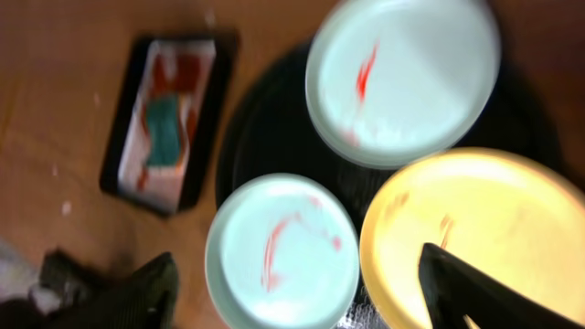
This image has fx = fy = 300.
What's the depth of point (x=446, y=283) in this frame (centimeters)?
7.7 cm

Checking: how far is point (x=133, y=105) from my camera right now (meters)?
0.500 m

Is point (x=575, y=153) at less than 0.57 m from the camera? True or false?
True

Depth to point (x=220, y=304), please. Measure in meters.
0.366 m

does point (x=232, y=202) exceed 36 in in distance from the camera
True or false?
False

